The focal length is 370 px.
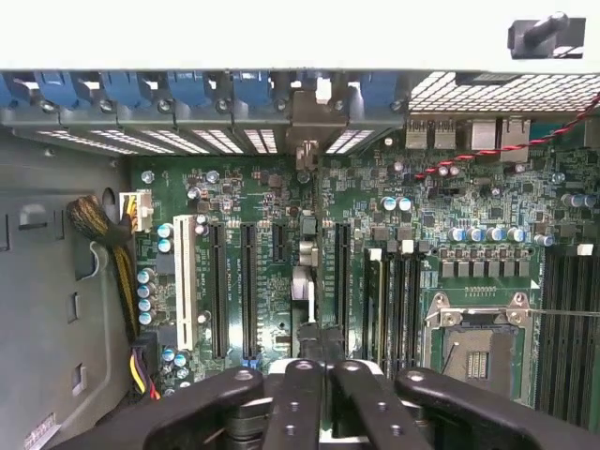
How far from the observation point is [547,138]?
232 millimetres

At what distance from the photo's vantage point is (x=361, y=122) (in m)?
0.132

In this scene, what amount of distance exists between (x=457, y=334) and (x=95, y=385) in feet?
0.750

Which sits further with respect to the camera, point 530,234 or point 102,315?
point 530,234

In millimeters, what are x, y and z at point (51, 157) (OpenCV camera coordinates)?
(-113, -33, 166)

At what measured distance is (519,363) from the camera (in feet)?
0.836

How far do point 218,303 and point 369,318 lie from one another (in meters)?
0.101

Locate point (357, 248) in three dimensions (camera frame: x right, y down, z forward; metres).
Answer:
(0.039, 0.013, 0.245)

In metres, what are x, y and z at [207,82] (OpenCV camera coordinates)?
(-0.030, -0.048, 0.119)

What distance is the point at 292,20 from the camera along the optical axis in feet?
0.288

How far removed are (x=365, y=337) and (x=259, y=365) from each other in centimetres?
7.4

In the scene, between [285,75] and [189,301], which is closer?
[285,75]

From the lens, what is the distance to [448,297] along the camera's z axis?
0.821 ft

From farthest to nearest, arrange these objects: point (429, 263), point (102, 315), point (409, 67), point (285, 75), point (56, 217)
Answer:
point (429, 263)
point (102, 315)
point (56, 217)
point (285, 75)
point (409, 67)

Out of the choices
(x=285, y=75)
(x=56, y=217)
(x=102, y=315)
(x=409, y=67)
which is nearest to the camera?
(x=409, y=67)

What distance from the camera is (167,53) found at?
0.288 ft

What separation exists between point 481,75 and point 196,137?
113 mm

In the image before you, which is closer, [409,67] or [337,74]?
[409,67]

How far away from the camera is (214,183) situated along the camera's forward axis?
239 mm

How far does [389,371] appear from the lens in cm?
25.1

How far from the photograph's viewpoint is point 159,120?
12.9 centimetres

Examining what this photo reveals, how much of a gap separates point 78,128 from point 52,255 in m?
0.065

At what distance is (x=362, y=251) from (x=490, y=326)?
4.08 inches
